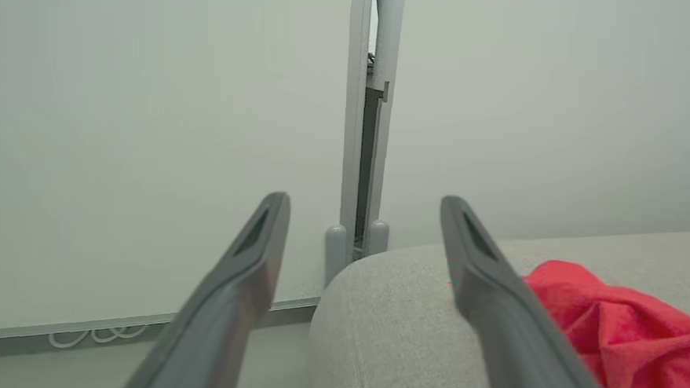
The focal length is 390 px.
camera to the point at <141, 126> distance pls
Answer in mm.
569 mm
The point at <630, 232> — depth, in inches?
35.2 in
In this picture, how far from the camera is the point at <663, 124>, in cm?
76.7 cm
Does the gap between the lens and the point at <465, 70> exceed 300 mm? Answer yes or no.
Yes
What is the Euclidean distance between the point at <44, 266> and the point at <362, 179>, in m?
0.535 m
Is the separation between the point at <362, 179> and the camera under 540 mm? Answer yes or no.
No
